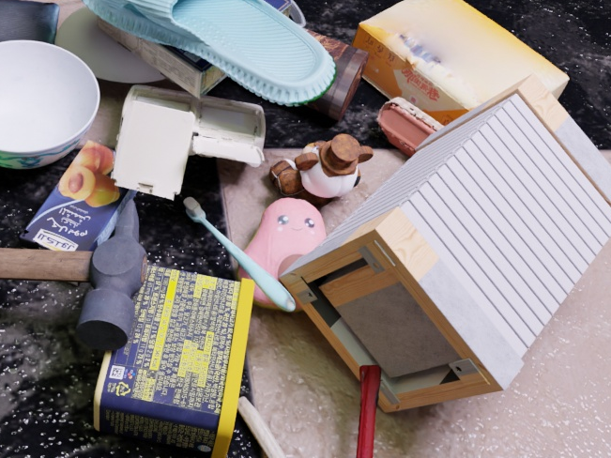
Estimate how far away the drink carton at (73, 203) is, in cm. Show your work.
Edges: (111, 150), (44, 248)
True size across the line of sight ≈ 10.9 cm
Apparent size = √((111 - 44)² + (248 - 150)²) = 119 px
Focal length ≈ 860 px
Distance = focal length × true size / apparent size = 860 × 10.9 / 119 = 78.8 cm
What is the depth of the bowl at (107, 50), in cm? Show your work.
Edges: (71, 13), (151, 83)
True size across the line of sight ≈ 11.5 cm
Apparent size = √((151 - 71)² + (83 - 13)²) = 106 px
Distance = focal length × true size / apparent size = 860 × 11.5 / 106 = 93.3 cm
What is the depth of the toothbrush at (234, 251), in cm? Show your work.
Edges: (185, 198), (293, 311)
True size across the line of sight ≈ 13.7 cm
Apparent size = √((293 - 185)² + (311 - 198)²) = 156 px
Distance = focal length × true size / apparent size = 860 × 13.7 / 156 = 75.5 cm
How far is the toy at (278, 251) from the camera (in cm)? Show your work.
Edges: (317, 208), (254, 300)
True size across the line of sight ≈ 10.1 cm
Apparent size = √((317 - 254)² + (300 - 208)²) = 112 px
Distance = focal length × true size / apparent size = 860 × 10.1 / 112 = 77.6 cm
